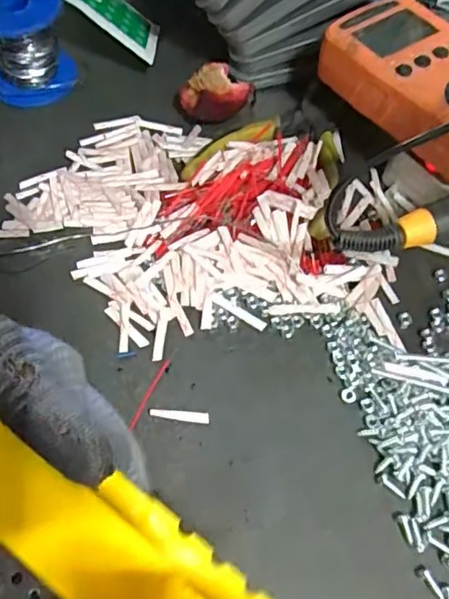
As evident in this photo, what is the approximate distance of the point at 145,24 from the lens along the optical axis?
424 millimetres

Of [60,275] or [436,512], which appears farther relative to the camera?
[60,275]

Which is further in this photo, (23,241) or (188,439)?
(23,241)

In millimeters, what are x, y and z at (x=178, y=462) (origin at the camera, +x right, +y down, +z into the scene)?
(-23, 80, 276)

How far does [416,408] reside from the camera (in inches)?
11.49

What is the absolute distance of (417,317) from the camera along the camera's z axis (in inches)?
12.70

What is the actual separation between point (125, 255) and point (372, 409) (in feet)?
0.52

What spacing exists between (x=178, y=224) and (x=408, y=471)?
0.590ft

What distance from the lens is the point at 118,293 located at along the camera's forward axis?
1.033 feet

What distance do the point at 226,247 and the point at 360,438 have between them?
0.12 m

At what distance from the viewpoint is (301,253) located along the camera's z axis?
1.084 ft

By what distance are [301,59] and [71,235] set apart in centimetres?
20.2

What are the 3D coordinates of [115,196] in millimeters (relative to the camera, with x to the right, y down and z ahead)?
(-68, -64, 348)

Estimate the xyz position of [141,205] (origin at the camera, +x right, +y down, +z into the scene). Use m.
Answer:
(-0.051, -0.057, 0.345)

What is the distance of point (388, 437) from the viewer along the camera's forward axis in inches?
11.26

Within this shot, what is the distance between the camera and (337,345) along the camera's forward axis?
310mm

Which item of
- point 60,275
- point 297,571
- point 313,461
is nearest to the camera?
point 297,571

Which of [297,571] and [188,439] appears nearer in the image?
[297,571]

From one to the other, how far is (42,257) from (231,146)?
0.14m

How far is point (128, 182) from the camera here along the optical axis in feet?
1.17

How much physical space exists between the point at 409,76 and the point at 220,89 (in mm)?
121

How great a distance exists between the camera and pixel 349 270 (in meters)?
0.33

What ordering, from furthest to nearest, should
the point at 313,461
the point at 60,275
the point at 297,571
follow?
the point at 60,275
the point at 313,461
the point at 297,571
